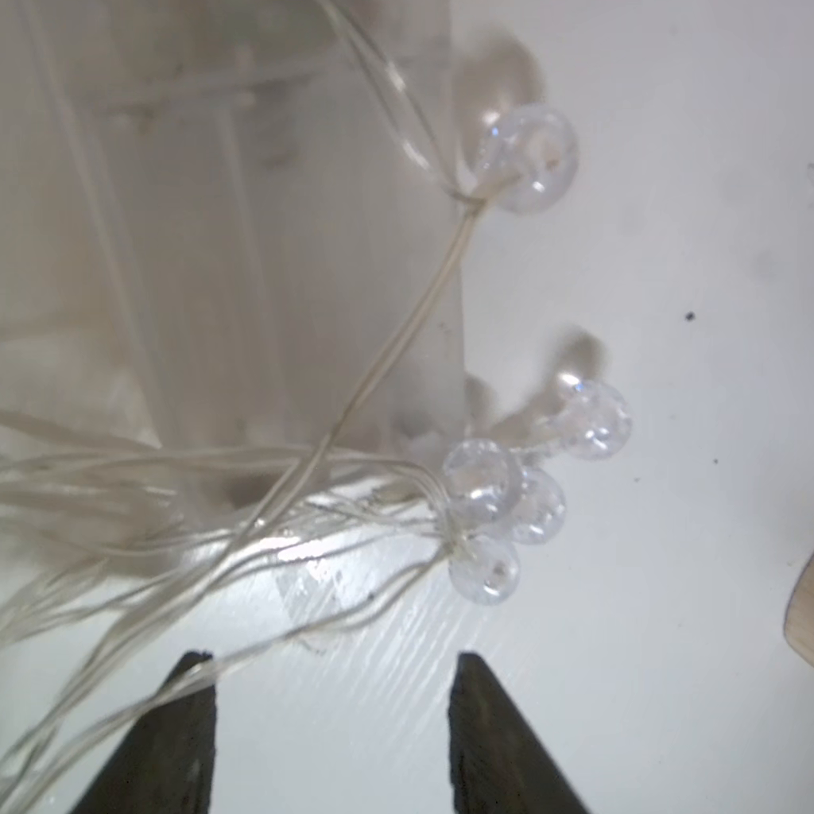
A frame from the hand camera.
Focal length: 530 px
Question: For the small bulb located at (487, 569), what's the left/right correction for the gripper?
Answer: 4.0 centimeters right

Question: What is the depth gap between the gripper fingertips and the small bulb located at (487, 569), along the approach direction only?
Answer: 4.0 centimeters

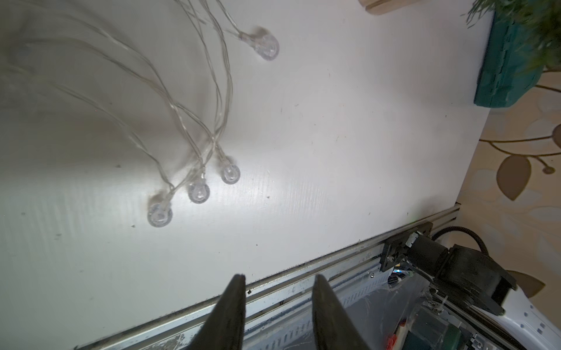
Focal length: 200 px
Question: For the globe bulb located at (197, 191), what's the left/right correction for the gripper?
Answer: 6.9 centimeters left

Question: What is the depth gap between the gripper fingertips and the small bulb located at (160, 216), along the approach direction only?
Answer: 6.2 centimeters

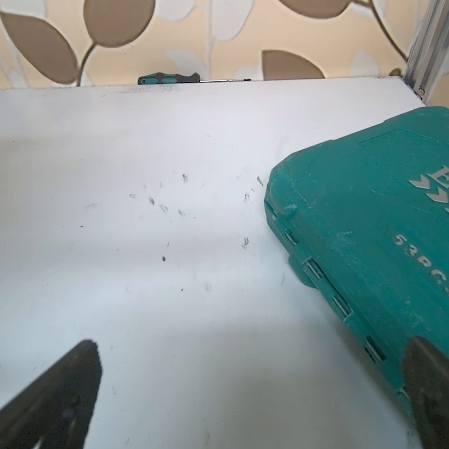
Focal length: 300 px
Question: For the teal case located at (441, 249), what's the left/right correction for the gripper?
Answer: 10.8 centimeters right

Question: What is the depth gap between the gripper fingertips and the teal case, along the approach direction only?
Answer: 7.5 centimeters

